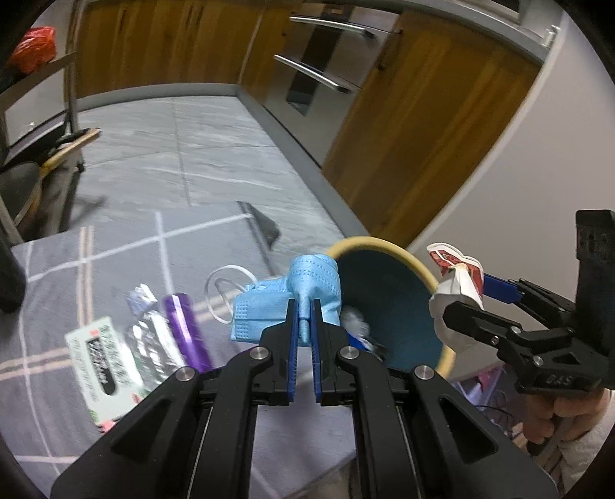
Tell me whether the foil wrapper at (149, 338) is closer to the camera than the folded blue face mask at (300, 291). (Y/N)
N.
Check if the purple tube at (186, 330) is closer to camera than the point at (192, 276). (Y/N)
Y.
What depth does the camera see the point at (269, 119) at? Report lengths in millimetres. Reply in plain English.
1010 mm, roughly.
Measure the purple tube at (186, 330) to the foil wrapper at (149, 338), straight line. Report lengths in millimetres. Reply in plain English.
It comes to 42 mm.
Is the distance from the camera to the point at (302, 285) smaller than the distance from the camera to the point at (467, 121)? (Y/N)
Y.
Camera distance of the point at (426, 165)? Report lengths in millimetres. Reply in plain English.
465 mm from the camera.
